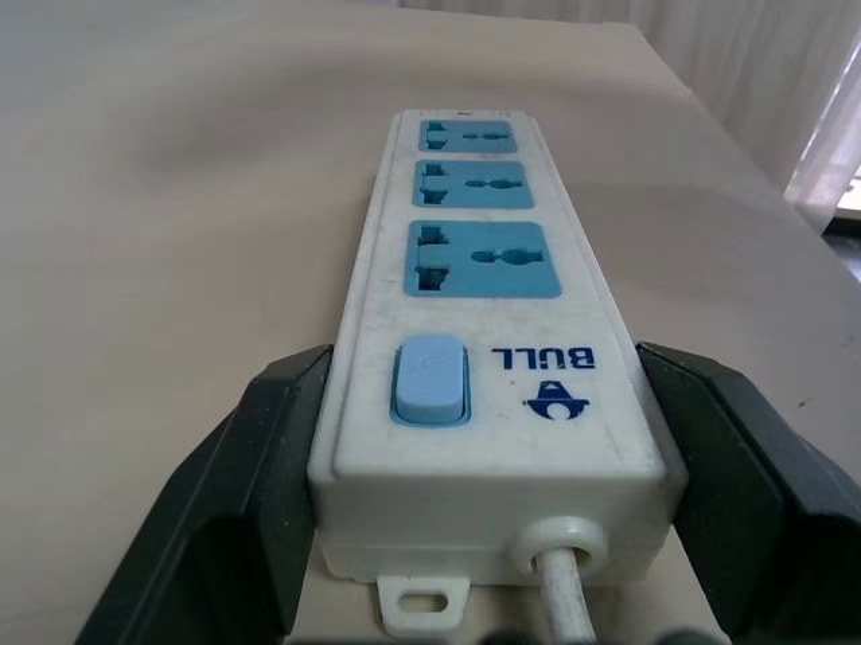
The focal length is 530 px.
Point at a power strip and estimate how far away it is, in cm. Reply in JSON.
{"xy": [491, 429], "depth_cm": 8.3}
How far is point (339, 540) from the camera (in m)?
0.086
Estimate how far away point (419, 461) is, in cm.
7.8
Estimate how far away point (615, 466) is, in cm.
7.7
